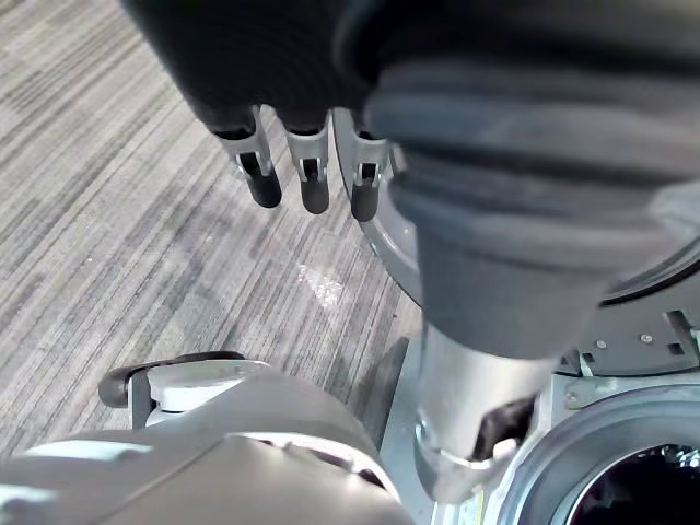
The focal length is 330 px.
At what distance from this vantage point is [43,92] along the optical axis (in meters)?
0.529

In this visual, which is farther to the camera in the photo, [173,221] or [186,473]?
[173,221]

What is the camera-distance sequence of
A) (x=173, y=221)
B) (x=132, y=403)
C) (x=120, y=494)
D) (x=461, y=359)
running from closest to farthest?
1. (x=461, y=359)
2. (x=120, y=494)
3. (x=132, y=403)
4. (x=173, y=221)

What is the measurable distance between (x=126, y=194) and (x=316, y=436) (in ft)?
1.838

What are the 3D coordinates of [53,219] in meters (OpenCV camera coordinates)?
(-0.445, -0.078, 0.482)

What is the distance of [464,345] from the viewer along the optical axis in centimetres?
7.5

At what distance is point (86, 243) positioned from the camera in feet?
1.607

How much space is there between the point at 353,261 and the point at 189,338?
32.5cm

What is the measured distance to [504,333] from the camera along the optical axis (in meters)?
0.069

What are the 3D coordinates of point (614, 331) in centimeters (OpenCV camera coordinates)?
(20.7, 4.8, 26.8)

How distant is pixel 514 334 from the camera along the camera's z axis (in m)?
0.068

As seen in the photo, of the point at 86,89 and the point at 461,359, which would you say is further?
the point at 86,89

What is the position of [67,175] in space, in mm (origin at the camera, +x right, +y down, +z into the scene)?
(-447, -149, 507)

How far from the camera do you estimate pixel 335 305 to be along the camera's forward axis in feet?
2.050

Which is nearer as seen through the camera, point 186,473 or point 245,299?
point 186,473

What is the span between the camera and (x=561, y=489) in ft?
1.075

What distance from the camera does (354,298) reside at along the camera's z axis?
650 mm

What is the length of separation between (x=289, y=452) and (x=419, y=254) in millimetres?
114

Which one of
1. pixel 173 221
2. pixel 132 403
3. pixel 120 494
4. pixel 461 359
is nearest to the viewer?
pixel 461 359

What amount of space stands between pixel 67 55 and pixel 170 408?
680 millimetres

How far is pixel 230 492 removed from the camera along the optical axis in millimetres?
117

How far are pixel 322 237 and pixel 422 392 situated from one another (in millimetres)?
585

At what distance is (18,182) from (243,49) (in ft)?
2.110
